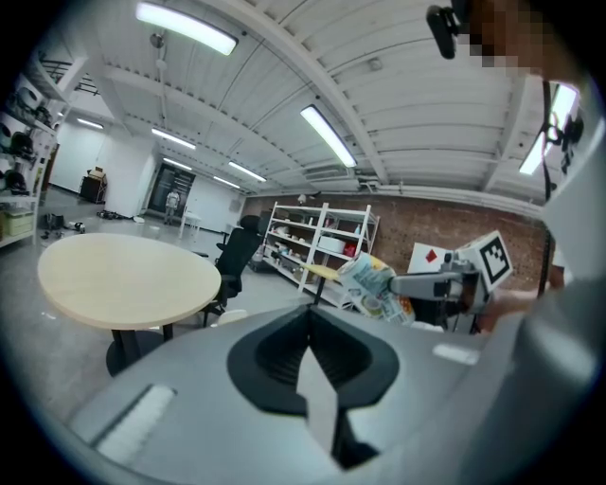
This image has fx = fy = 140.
- Which is farther away in this picture, pixel 301,256 or pixel 234,112?
= pixel 301,256
- Tell me which of pixel 311,108 and pixel 397,166 sits nearer to the lens.
= pixel 311,108
- Pixel 311,108 is how far from pixel 397,166, in m? No need to be exact.
= 1.8
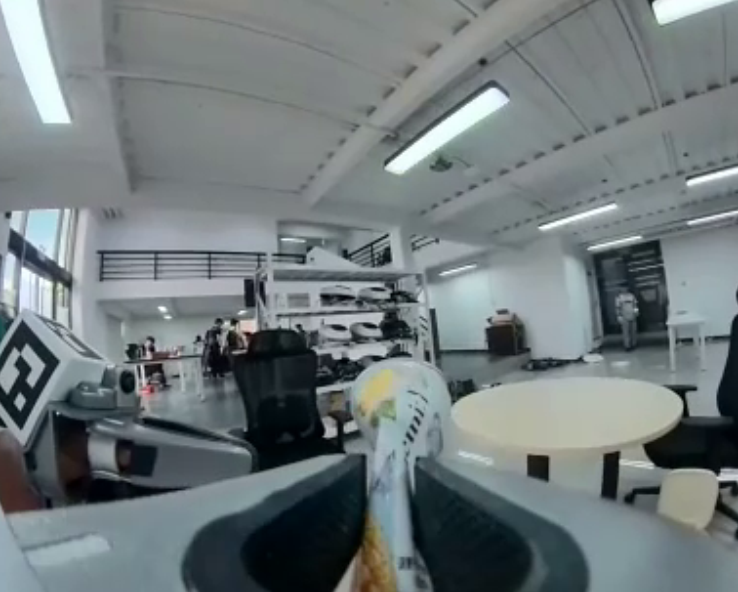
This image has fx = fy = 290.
- Which is farther away in this picture, pixel 225,188 or pixel 405,204?
= pixel 405,204
- Tell me which of pixel 545,387 and pixel 293,172 sits nearer to the lens.
= pixel 545,387
- Pixel 405,204 is how far from pixel 545,387, in m? No need to be exact.
= 3.2
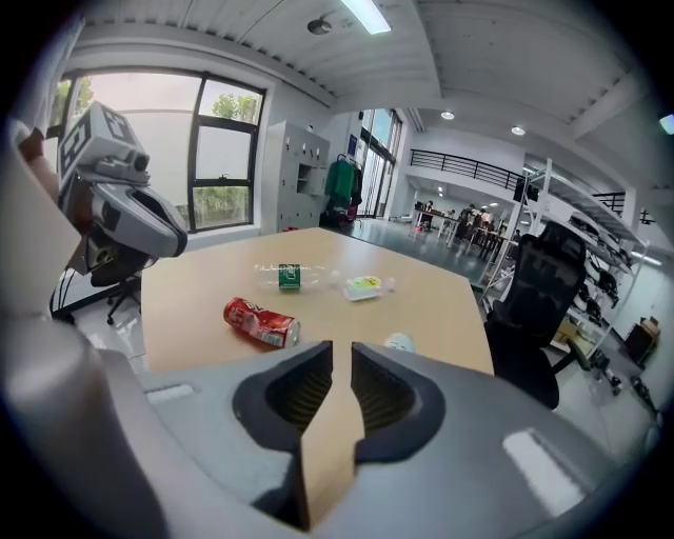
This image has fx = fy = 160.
- Which is farther away in this picture, pixel 281,359 or pixel 407,325?
= pixel 407,325
- Tell me which of pixel 384,318 and pixel 313,399 sits nearer to the lens.
= pixel 313,399
- Pixel 281,359 is how far from pixel 407,325, in m? No need to be exact.
= 0.3
